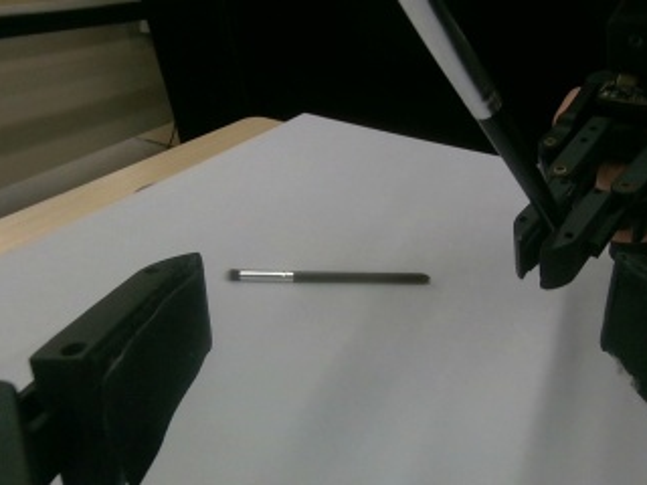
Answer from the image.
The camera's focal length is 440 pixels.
Q: What is the distance between the camera and the point at [249, 366] (cm)? Tell me briefly.
A: Somewhere near 27.0 cm.
Q: Please report the distance between the lens and the point at [284, 457]. Measure in cm. Tell me briefly.
A: Looks like 22.2 cm.
Q: How much distance lies between the point at [362, 344] and the point at [284, 457], point to point (cm)? Tell me briefly.
A: About 8.5 cm.
